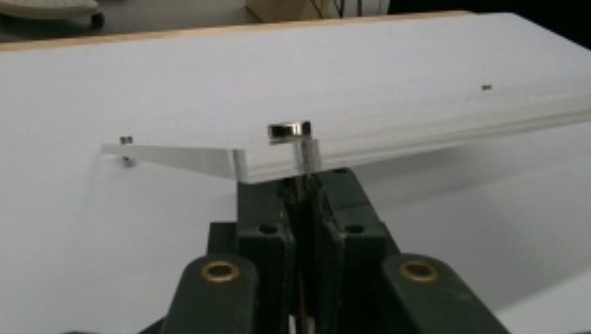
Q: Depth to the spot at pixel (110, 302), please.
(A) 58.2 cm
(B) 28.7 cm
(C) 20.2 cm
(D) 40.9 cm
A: (C)
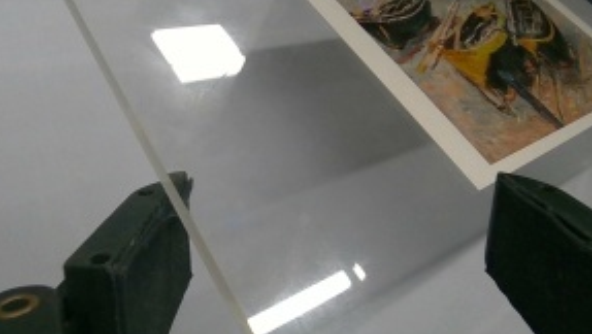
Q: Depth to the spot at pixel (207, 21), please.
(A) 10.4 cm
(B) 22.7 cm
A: (B)
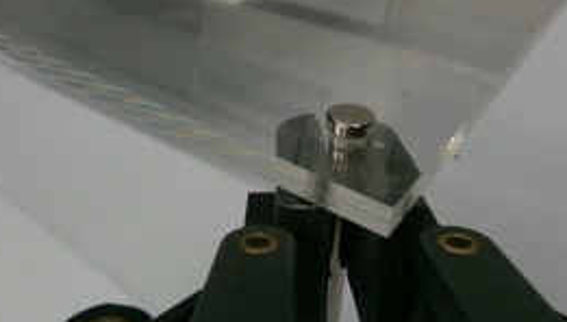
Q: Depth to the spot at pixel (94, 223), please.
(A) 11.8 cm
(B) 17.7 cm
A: (B)
